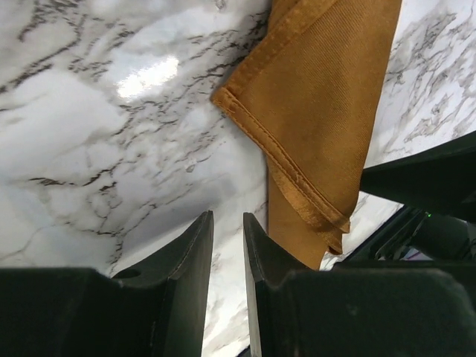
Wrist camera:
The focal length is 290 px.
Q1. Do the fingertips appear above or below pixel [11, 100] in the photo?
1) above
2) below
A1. 2

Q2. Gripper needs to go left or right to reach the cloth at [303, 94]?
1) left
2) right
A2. 2

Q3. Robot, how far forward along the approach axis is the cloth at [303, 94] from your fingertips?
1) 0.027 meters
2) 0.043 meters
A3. 1

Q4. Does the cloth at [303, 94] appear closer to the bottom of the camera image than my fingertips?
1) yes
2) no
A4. 2

